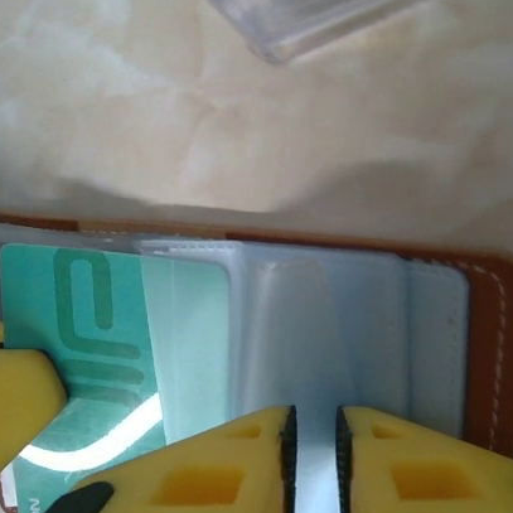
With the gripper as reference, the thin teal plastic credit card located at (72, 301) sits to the left.
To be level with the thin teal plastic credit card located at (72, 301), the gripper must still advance 25 mm.
